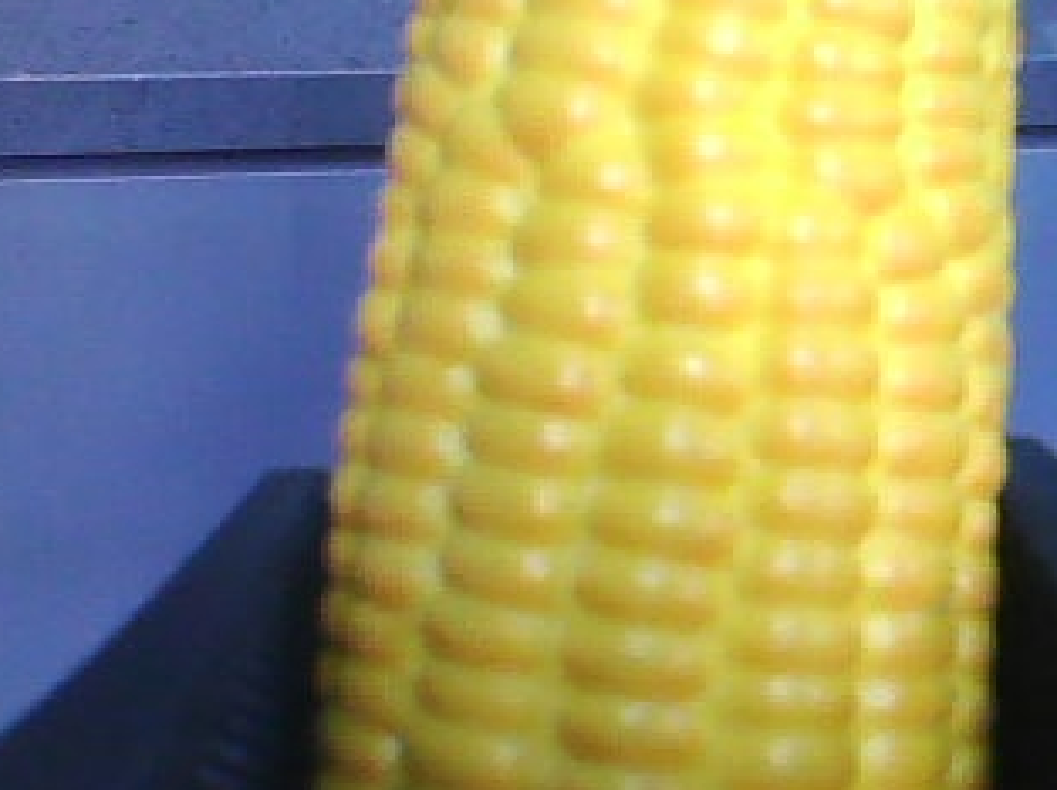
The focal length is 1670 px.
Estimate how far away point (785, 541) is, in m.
0.092
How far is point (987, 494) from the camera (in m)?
0.103
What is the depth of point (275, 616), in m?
0.095
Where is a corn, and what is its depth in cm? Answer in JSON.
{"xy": [660, 551], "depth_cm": 9.1}
